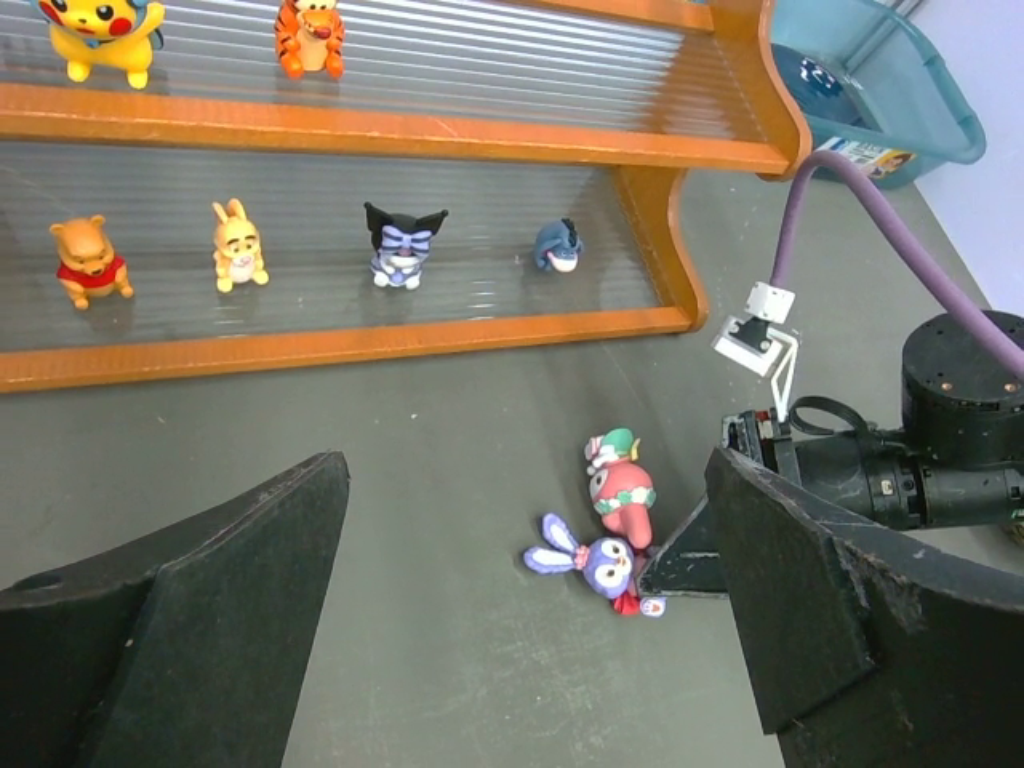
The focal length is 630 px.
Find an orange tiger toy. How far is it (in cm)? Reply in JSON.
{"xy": [308, 28], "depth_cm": 26.0}
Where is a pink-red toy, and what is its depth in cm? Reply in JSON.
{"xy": [624, 495], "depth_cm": 38.8}
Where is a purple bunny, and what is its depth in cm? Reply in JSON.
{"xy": [605, 560], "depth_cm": 38.0}
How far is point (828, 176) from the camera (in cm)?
69.7
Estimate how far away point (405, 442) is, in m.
0.395
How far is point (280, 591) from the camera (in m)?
0.110
